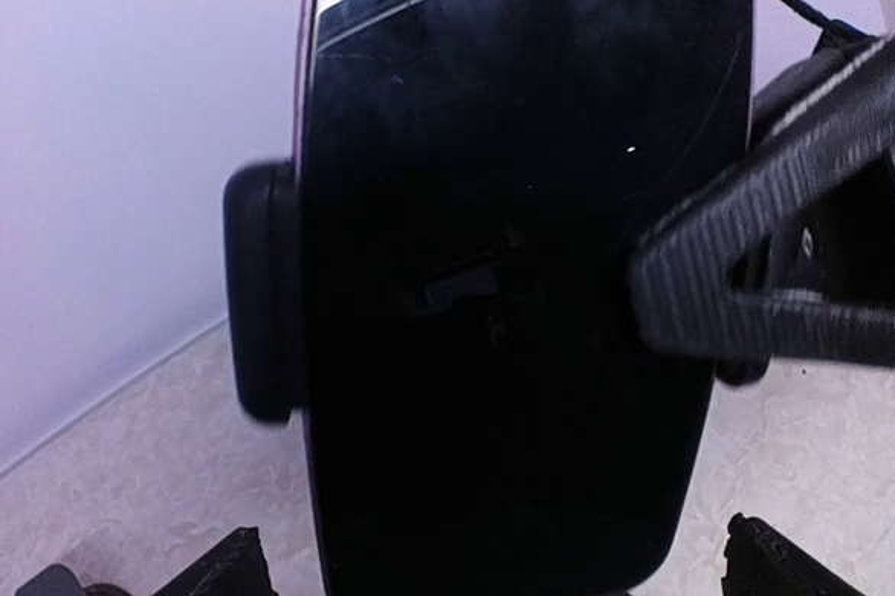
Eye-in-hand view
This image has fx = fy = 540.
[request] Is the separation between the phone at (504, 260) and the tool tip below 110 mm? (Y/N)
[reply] Y
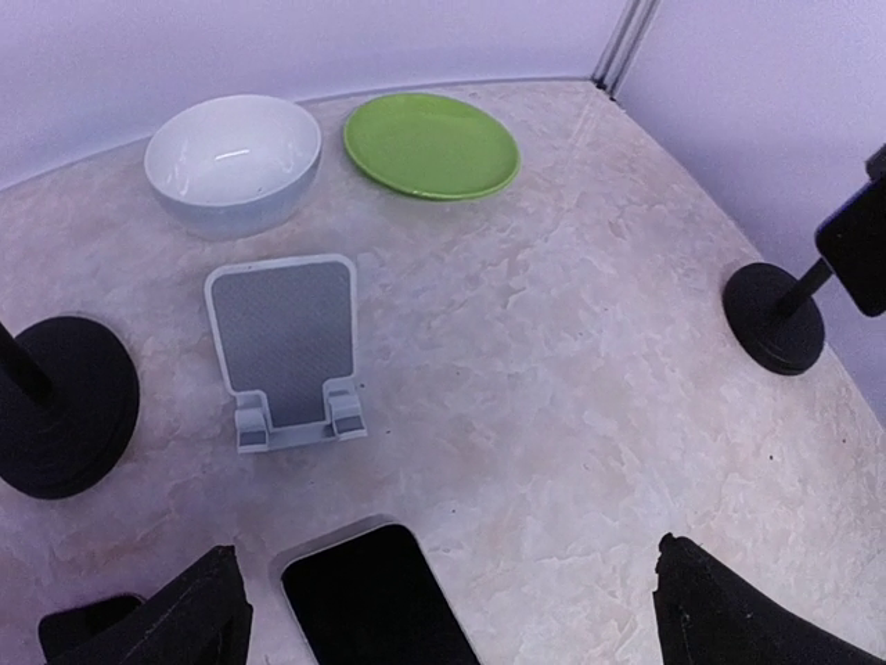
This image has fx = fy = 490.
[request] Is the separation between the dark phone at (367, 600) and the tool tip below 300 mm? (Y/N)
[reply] Y
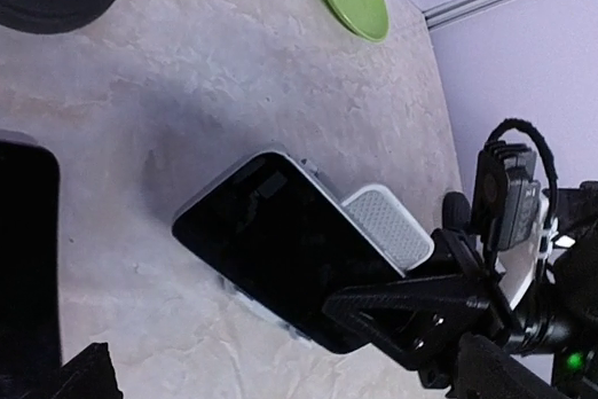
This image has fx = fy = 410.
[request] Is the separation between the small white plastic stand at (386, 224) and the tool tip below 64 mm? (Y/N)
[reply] N
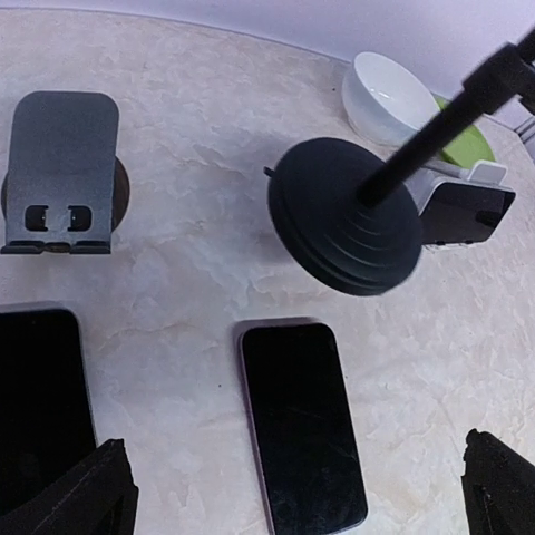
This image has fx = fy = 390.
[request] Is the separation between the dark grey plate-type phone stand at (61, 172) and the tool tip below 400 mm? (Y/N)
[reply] Y
